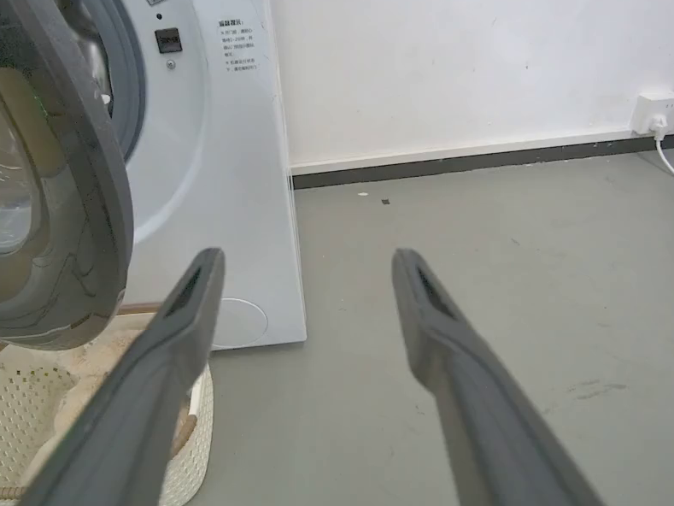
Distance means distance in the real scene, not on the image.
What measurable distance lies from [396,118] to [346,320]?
51.4 cm

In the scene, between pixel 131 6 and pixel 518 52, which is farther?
pixel 518 52

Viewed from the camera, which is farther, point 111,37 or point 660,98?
point 660,98

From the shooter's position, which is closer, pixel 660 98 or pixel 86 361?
pixel 86 361

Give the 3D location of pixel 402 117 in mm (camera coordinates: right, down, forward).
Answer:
(154, -318, 990)

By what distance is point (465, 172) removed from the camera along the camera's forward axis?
111.0 centimetres

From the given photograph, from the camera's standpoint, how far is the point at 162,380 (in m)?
0.074

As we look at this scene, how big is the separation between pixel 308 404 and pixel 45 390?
0.390 metres

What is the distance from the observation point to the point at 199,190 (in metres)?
0.476

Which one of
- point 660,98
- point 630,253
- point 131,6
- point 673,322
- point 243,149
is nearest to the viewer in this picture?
point 131,6

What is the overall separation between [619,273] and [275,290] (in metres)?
0.643

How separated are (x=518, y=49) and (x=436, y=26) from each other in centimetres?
20.3

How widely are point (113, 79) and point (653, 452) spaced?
0.779 metres

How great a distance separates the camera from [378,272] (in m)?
0.833

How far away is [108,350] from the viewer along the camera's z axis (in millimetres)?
516

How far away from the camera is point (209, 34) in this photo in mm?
373

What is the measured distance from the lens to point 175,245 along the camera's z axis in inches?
20.47

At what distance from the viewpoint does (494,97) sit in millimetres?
997

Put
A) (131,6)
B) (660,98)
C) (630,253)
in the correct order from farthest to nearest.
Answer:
(660,98) > (630,253) > (131,6)

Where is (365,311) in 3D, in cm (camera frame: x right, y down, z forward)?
(4.9, 10.5, 75.7)

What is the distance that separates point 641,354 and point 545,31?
0.687 metres

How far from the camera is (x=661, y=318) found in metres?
0.722

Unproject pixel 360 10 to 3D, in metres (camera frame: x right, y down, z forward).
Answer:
(0.049, -0.492, 0.836)
